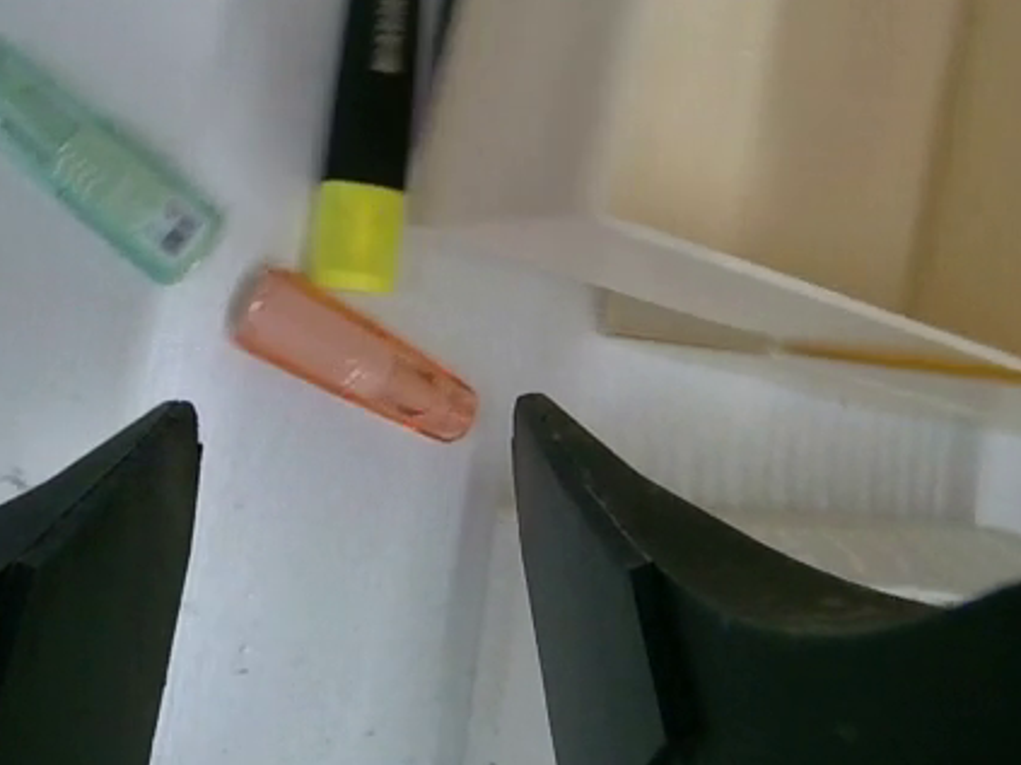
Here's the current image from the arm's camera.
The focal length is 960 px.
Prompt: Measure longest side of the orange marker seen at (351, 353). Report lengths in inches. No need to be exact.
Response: 3 in

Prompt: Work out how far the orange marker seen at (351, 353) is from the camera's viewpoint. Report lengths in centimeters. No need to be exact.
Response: 29 cm

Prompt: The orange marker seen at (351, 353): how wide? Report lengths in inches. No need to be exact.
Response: 1 in

